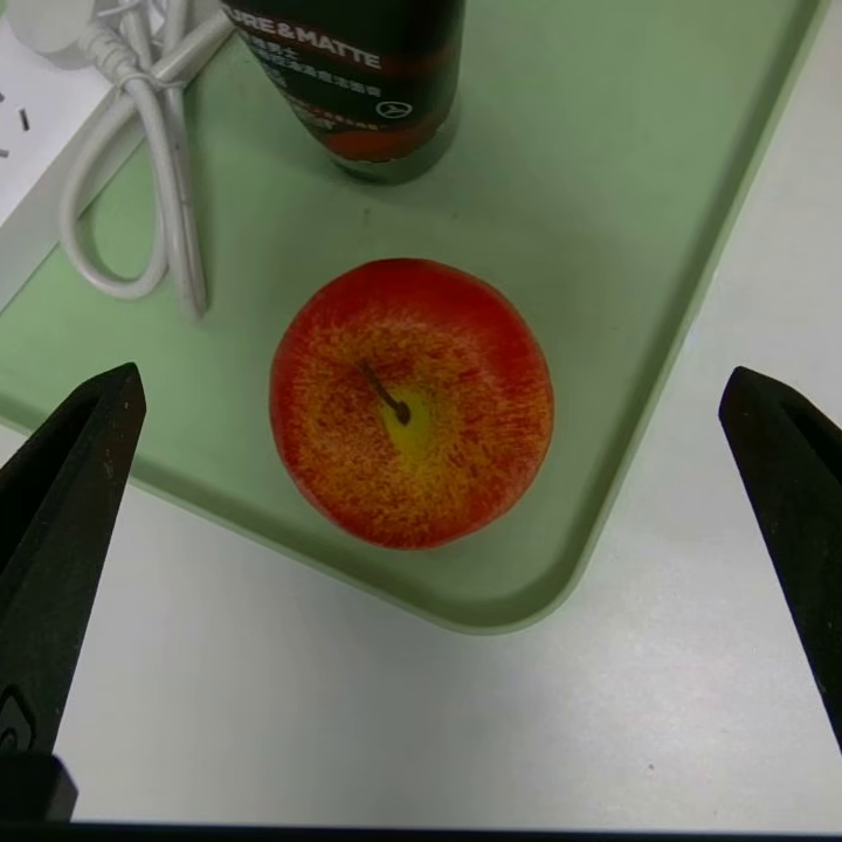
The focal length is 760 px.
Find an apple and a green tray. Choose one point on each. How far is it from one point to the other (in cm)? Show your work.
Apple: pixel (412, 401), depth ≈ 19.4 cm
Green tray: pixel (573, 202), depth ≈ 24.3 cm
Offset in the image plane ≈ 8.6 cm
Depth offset = 24.3 − 19.4 = 4.9 cm
Total distance = √(offset in the image plane² + depth offset²) = √(8.6² + 4.9²) = 9.9 cm
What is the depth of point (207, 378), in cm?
26.9
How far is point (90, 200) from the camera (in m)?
0.272
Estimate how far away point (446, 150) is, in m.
0.250
